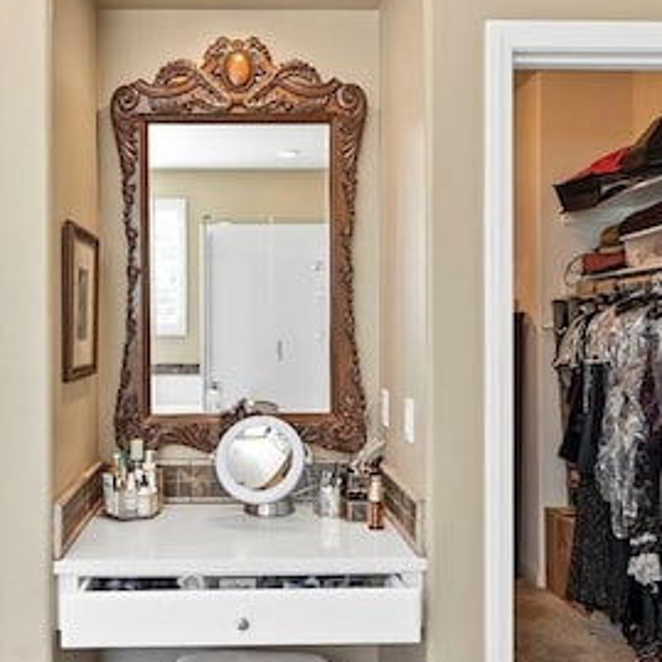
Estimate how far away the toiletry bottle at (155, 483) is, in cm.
248.2
